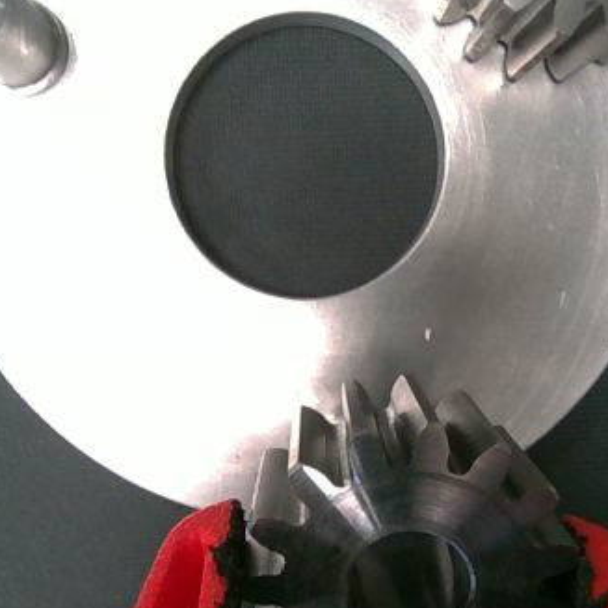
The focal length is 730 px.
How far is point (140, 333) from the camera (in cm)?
13.0
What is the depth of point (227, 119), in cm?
12.9
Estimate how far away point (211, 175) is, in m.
0.13
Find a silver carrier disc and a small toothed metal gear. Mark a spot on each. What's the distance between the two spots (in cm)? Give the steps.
Silver carrier disc: at (171, 370), depth: about 13.1 cm
Small toothed metal gear: at (419, 538), depth: about 9.0 cm
Gap across the image: about 4.5 cm
Depth gap = 13.1 - 9.0 = 4.1 cm
Total distance = sqrt(gap across the image^2 + depth gap^2) = sqrt(4.5^2 + 4.1^2) = 6.1 cm
